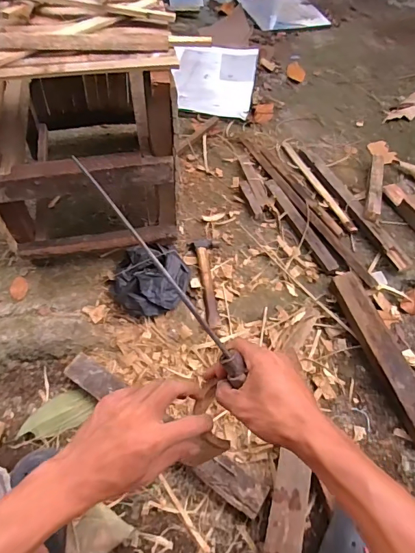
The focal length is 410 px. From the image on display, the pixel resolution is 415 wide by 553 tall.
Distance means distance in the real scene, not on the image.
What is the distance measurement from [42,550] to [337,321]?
28.40 inches

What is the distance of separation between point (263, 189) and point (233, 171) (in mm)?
120

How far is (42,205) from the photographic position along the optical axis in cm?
101.1

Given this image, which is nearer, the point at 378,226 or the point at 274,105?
the point at 378,226

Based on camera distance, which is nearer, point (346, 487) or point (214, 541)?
point (346, 487)

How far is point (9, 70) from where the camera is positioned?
627mm

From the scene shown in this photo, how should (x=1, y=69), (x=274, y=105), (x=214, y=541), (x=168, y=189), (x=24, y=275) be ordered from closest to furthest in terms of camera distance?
(x=1, y=69), (x=214, y=541), (x=168, y=189), (x=24, y=275), (x=274, y=105)

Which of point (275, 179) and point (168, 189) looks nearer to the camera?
point (168, 189)

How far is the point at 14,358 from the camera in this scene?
881 mm

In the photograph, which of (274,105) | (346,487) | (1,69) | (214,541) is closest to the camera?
(346,487)

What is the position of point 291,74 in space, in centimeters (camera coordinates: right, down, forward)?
(30.7, -74.1, 148.7)

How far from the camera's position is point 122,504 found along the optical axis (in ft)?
2.470

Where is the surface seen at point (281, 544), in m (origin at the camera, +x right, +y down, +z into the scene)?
(0.123, 0.448, 0.679)

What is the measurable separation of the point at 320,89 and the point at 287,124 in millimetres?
250

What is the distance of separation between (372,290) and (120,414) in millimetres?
738

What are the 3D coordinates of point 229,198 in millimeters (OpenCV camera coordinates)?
(61, -222, 1148)

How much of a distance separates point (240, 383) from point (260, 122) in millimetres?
1102

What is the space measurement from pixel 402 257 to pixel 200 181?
1.882ft

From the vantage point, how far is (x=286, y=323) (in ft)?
3.081

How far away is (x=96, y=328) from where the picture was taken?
2.966 feet

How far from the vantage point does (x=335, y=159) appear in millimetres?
1244

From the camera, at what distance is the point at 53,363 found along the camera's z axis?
89.3 centimetres

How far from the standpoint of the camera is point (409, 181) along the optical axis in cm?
119.4
